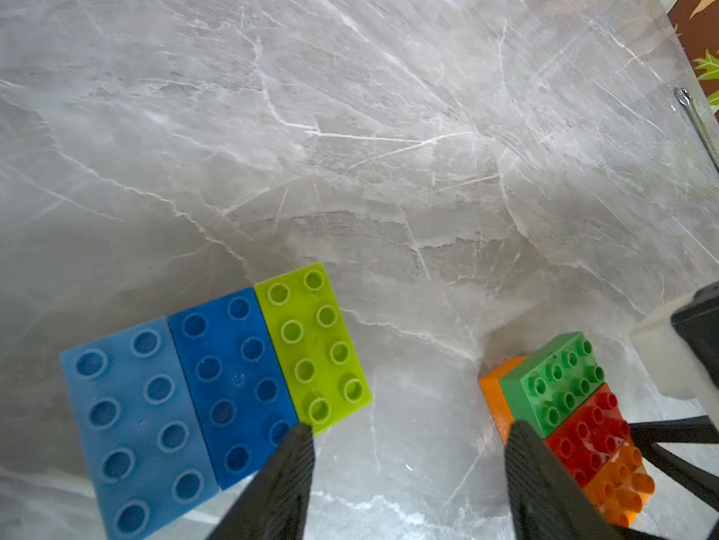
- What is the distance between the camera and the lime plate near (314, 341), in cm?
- roughly 16.3 cm
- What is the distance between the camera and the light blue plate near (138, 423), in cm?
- roughly 12.7 cm
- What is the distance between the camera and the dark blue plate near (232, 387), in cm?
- roughly 14.3 cm
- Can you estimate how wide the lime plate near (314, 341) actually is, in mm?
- roughly 31 mm
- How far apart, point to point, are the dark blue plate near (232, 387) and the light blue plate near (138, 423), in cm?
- roughly 3.0 cm
